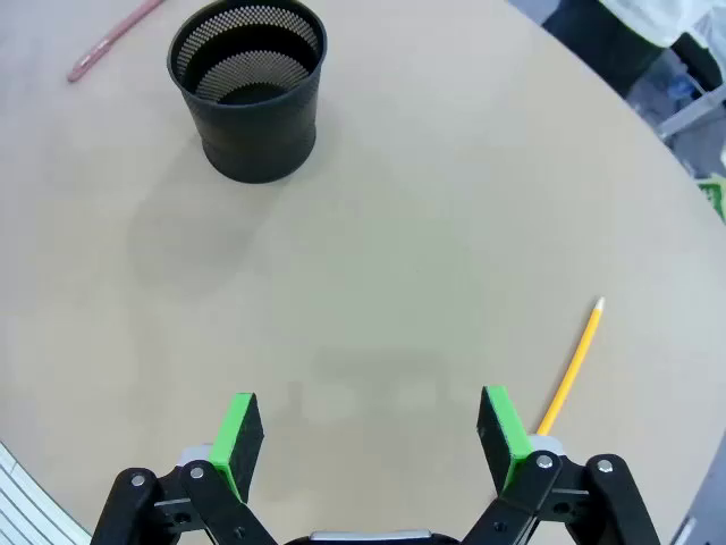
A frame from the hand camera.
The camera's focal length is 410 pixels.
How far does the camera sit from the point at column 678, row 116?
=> Approximately 120.3 cm
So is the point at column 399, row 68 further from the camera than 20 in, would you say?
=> No
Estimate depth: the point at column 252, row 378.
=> Approximately 25.3 cm
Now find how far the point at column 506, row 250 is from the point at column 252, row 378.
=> Approximately 20.0 cm
